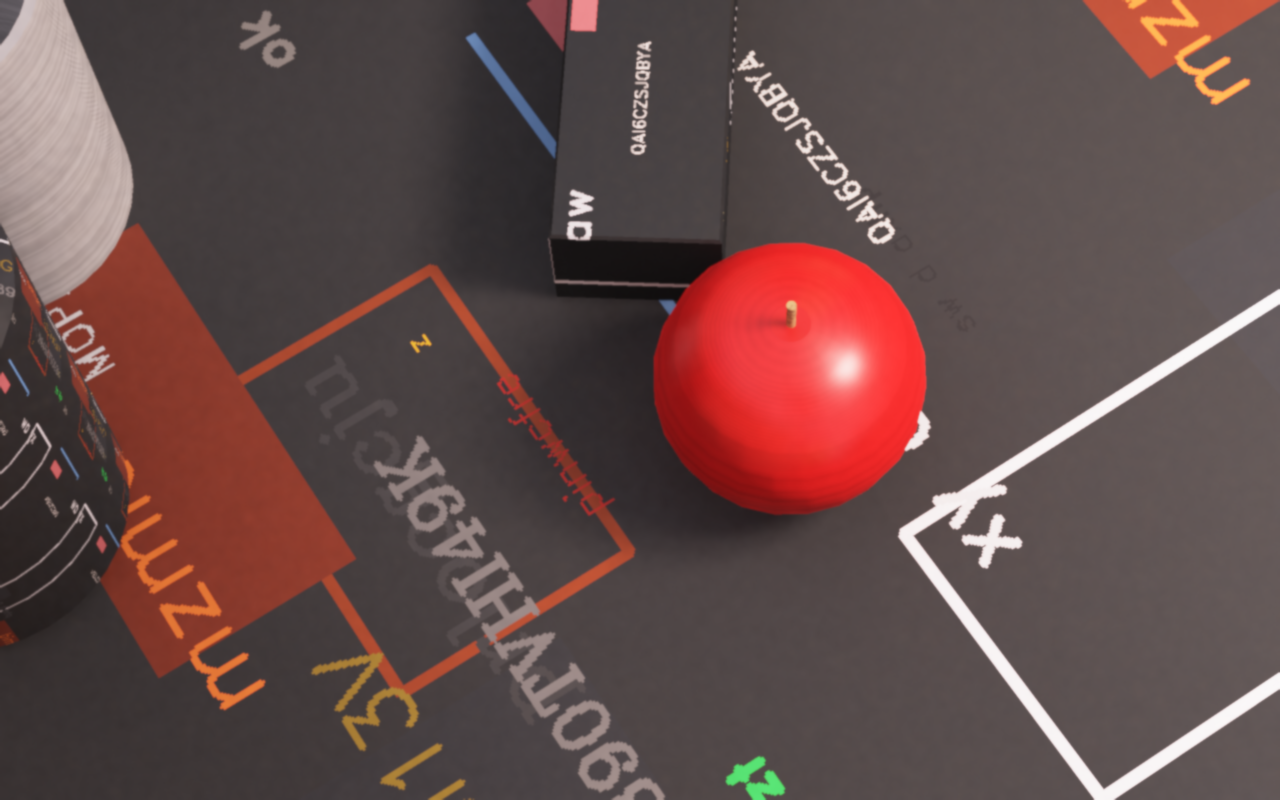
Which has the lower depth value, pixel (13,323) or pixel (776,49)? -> pixel (13,323)
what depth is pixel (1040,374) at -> 732 millimetres
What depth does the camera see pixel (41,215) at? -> 716 millimetres
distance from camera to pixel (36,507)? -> 655 millimetres
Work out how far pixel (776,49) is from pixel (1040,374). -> 127 millimetres
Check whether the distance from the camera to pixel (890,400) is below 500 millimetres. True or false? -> false
